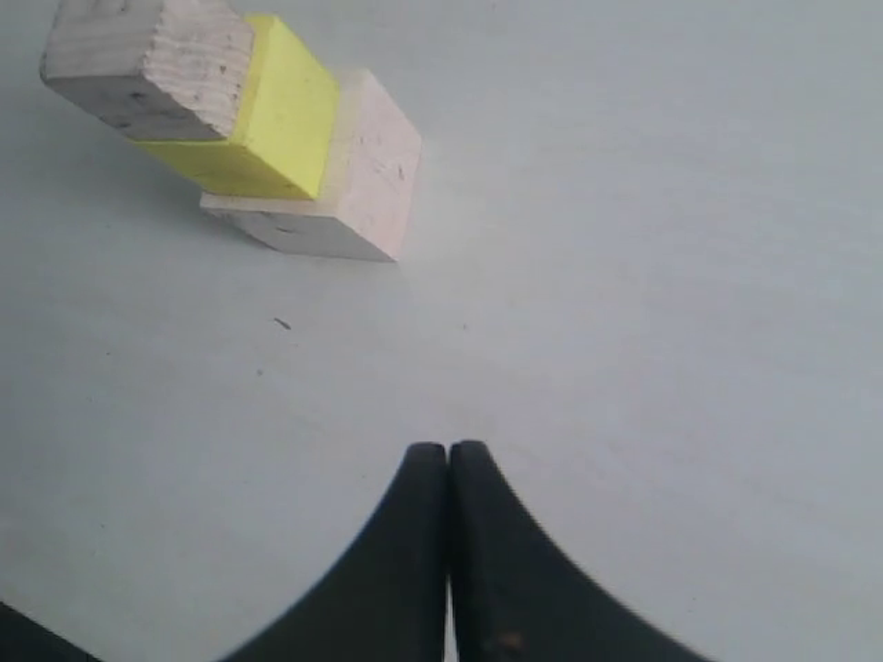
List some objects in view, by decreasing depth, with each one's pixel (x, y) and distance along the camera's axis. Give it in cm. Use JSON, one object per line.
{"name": "white wooden block", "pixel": [362, 210], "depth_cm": 34.5}
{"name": "yellow block", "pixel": [278, 145], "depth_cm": 29.3}
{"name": "white wooden block", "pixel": [148, 69], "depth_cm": 23.3}

